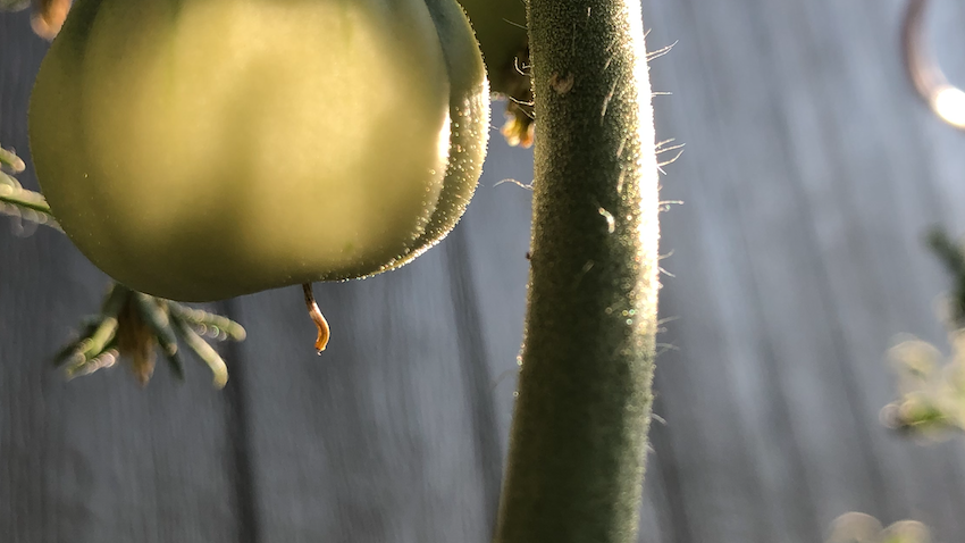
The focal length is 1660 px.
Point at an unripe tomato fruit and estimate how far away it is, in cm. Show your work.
Position in the image: (260, 114)
Edge pixels: (33, 141), (484, 83)
Span in the image = √((484 − 33)² + (141 − 83)²) = 455 px
Physical span ≈ 4.4 cm
Depth = focal length × physical span / span in the image = 1660 × 4.4 / 455 = 16.1 cm
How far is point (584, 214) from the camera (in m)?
0.140
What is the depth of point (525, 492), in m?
0.133
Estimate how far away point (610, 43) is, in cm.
14.4
